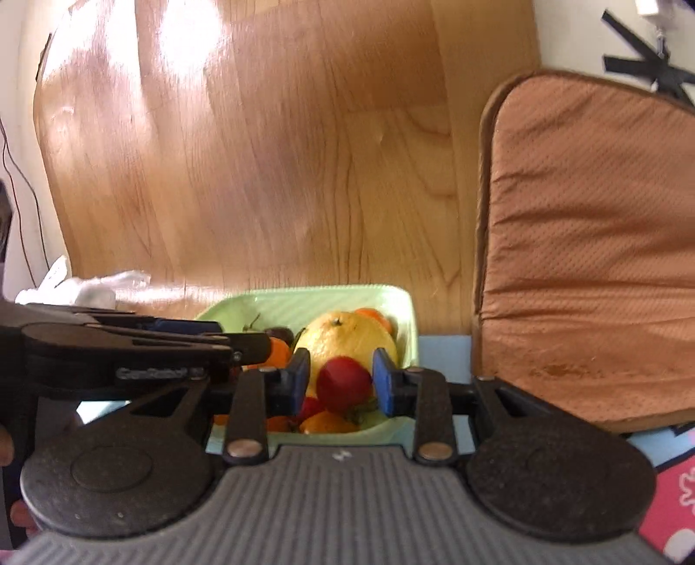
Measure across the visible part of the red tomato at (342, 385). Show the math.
True size ≈ 2.8 cm
Opposite edges: (323, 408), (361, 365)
Size in pixels = √((361 − 323)² + (408 − 365)²) = 57 px
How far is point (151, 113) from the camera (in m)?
0.30
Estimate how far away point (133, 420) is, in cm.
5.6
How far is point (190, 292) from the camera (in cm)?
39.4
